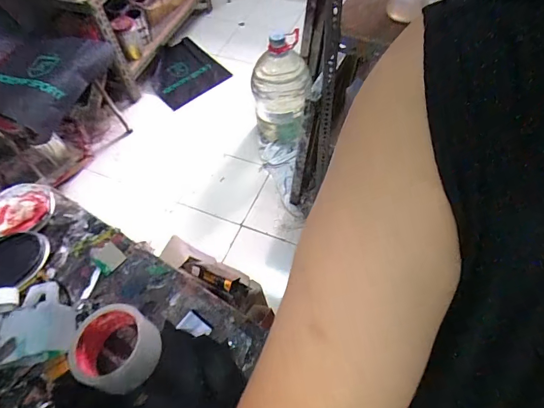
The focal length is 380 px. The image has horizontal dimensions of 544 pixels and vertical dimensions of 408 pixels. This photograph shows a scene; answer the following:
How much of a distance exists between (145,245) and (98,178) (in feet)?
4.312

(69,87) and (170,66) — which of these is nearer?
(69,87)

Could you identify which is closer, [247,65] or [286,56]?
[286,56]

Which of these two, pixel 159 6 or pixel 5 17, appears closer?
pixel 5 17

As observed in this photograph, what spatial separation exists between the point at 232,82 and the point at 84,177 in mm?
882

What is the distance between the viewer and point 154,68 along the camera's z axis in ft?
6.026

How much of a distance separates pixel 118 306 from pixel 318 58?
135.6cm

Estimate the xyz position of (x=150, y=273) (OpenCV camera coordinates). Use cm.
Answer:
(-17.3, 9.9, 54.2)

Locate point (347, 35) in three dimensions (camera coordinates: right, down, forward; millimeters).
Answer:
(179, -401, 909)

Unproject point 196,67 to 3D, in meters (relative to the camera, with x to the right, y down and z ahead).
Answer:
(-0.395, -0.712, 1.994)

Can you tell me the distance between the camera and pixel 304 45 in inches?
57.78

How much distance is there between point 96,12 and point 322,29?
2.963ft

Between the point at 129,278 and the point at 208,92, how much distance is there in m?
1.571

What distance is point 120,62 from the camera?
64.85 inches

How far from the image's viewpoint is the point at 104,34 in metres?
1.632

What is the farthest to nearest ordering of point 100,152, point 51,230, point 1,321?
1. point 100,152
2. point 51,230
3. point 1,321

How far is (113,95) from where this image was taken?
1714 mm

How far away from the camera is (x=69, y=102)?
1590mm

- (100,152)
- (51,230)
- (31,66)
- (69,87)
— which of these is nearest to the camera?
(51,230)

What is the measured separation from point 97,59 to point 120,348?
4.507 ft

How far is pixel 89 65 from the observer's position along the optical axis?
1.499 metres

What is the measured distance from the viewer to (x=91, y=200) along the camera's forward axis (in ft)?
5.778

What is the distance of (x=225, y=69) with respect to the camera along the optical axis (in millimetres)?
2046
